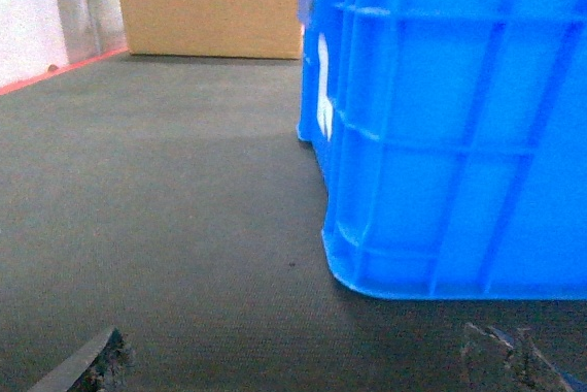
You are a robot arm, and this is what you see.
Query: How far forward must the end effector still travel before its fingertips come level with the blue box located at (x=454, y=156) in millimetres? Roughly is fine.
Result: 109 mm.
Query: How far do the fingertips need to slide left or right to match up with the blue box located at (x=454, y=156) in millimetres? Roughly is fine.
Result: Right: 77 mm.
